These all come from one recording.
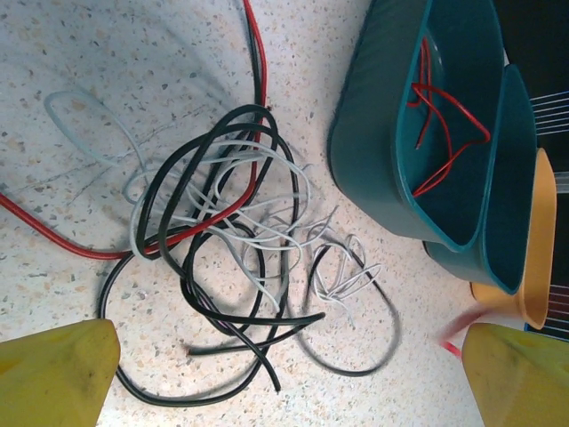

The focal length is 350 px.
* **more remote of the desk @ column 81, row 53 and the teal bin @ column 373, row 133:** The teal bin
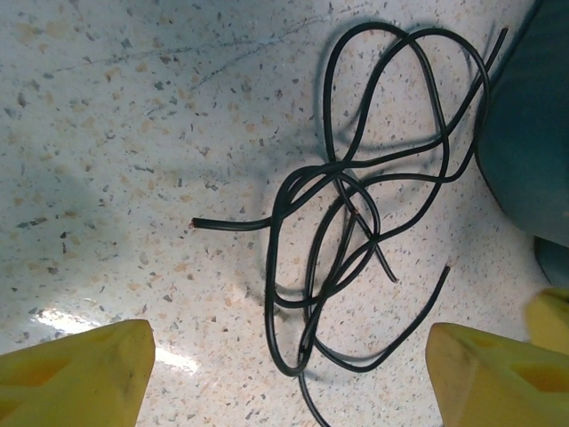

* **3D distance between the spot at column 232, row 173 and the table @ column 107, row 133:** 4.4 centimeters
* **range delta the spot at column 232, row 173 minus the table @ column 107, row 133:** 2.6 centimeters
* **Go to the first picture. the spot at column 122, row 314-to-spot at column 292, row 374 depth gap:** 7.8 centimeters
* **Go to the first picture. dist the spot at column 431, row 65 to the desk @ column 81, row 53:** 34.6 centimeters
